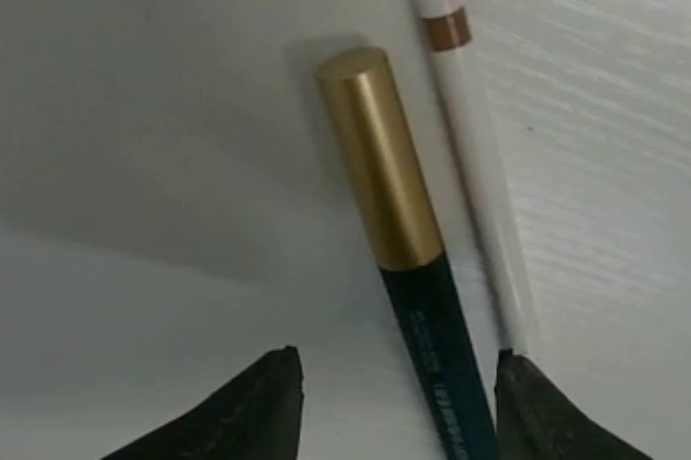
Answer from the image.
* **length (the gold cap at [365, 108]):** 41 millimetres.
